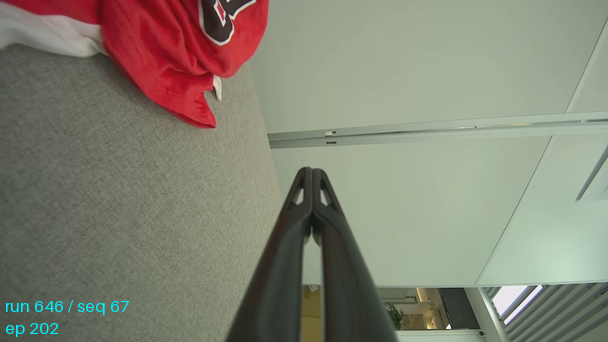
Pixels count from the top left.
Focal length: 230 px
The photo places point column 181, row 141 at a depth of 191 millimeters.
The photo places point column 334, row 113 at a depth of 721 millimeters.
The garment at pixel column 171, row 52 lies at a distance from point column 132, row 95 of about 38 millimeters.
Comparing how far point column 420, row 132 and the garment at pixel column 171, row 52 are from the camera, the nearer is the garment at pixel column 171, row 52.
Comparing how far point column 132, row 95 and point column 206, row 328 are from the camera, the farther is point column 206, row 328.
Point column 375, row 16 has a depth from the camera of 527 millimeters.
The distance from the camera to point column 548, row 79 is 581 millimeters.
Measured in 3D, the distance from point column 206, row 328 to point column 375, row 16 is 642 millimeters.
